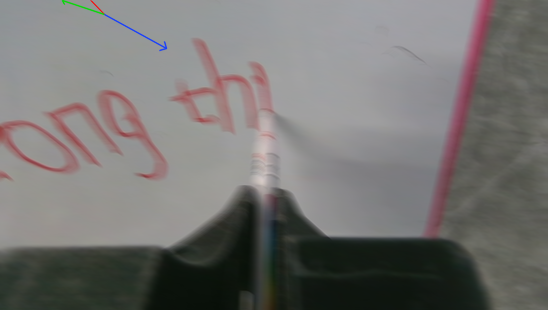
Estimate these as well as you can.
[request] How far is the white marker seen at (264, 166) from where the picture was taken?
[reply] 150 mm
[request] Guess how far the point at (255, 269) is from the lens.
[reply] 107 mm
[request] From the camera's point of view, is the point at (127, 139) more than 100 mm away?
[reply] Yep
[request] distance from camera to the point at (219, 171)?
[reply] 214 mm
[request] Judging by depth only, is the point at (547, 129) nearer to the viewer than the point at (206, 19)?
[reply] Nope
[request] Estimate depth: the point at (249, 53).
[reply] 166 mm
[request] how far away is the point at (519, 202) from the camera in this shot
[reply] 341 mm
